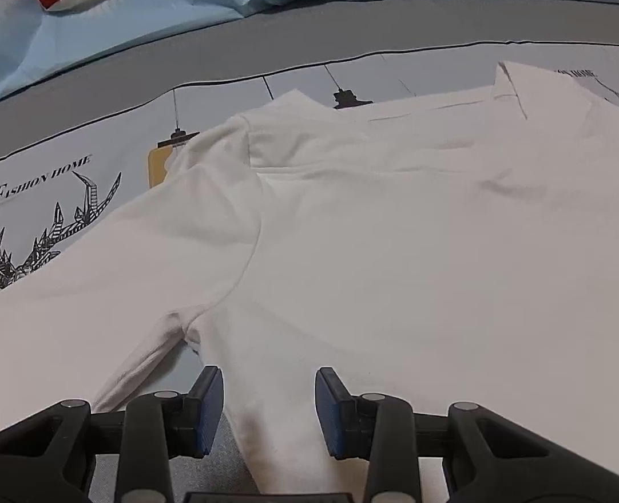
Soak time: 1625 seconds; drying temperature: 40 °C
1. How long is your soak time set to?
My soak time is set to 1625 seconds.
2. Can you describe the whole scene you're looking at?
A white garment with a sleeve is laid out on a cloth printed with dark designs and lettering. Two black grippers reach in from the bottom of the view, and something pale blue lies in the top left corner.
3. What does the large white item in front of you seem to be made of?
It seems to be made of soft woven or knitted fabric.
4. How far away does pixel (x=558, y=388) sit from the point where this was shot in centimetres? Number only.
23
5. Does the camera see the printed bedsheet at pixel (x=15, y=211) at a greater distance than the crumpled pale blue cover at pixel (x=111, y=11)?
no
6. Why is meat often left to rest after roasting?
So it keeps its juices
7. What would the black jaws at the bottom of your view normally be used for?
Gripping and holding things
